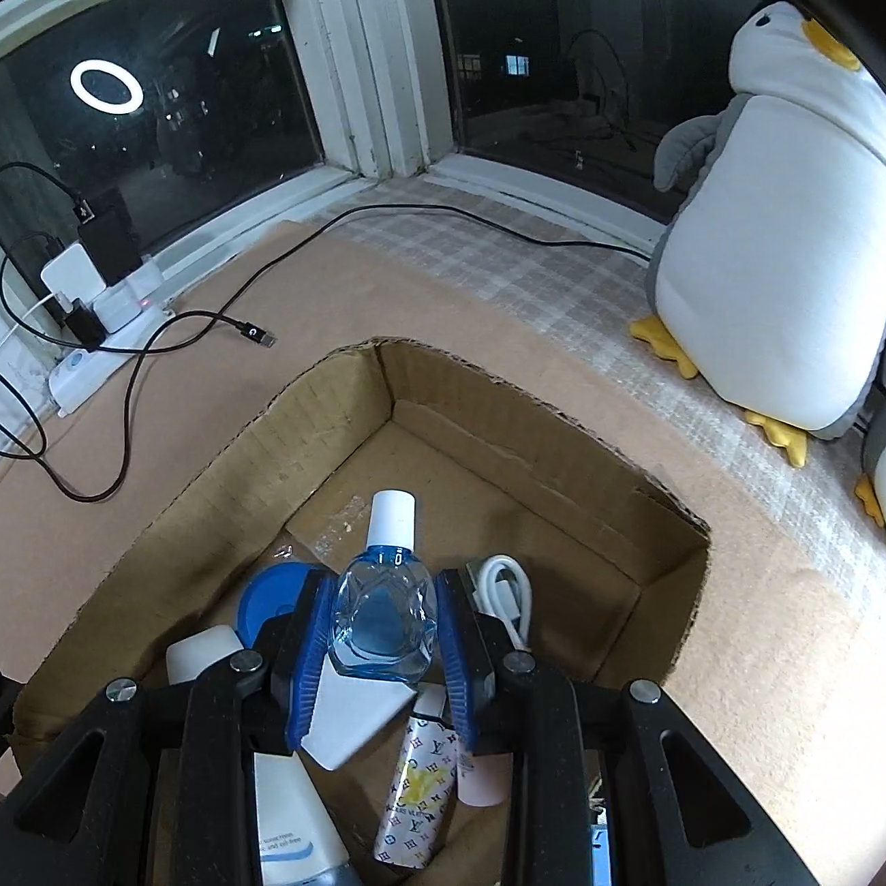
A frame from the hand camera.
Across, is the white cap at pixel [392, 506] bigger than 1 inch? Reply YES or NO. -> NO.
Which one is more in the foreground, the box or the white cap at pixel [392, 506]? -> The white cap.
